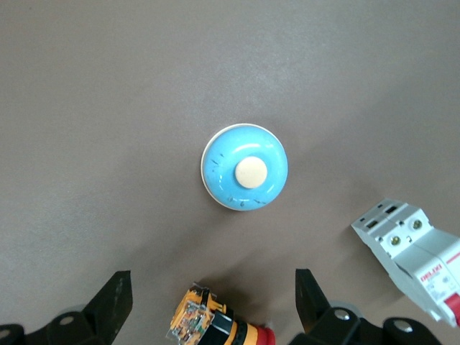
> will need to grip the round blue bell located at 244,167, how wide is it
Approx. 5.7 cm.
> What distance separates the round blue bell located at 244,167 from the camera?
Approx. 17.0 cm.
